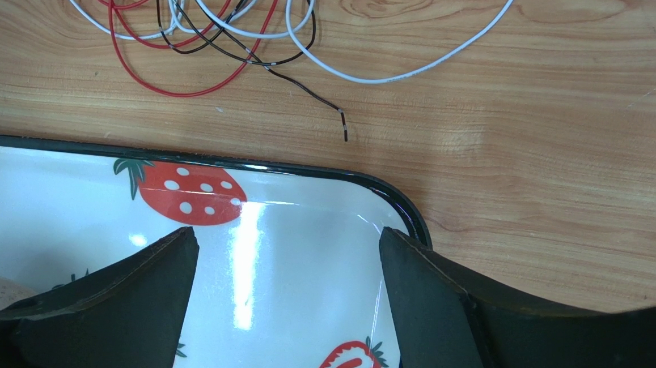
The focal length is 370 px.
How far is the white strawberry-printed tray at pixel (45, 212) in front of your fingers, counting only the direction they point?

About 5.8 centimeters

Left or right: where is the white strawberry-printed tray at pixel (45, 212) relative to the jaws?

Left

